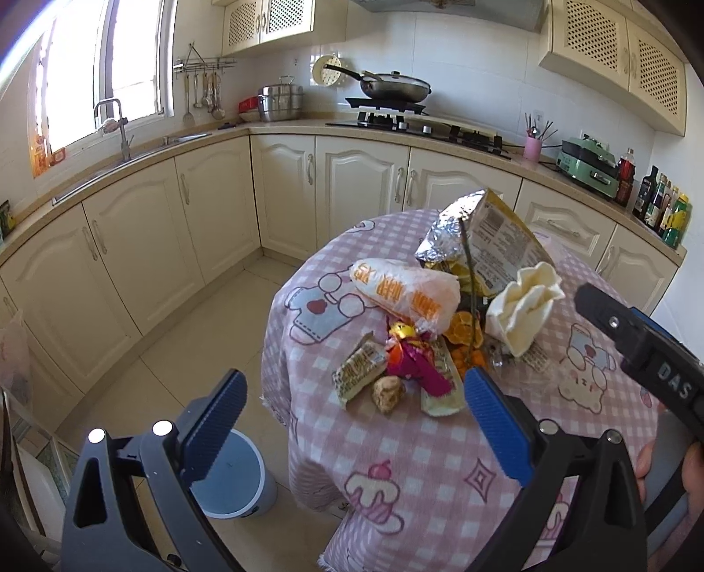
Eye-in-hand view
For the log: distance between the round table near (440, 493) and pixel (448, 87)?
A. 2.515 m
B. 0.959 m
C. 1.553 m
C
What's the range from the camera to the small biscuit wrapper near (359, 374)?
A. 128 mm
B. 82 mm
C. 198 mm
C
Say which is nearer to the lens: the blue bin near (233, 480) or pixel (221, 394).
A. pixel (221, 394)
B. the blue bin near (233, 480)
A
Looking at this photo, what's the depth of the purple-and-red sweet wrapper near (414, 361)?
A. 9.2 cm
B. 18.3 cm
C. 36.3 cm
B
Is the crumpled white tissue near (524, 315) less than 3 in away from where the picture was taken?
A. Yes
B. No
B
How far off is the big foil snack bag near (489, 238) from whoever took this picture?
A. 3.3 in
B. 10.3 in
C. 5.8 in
B
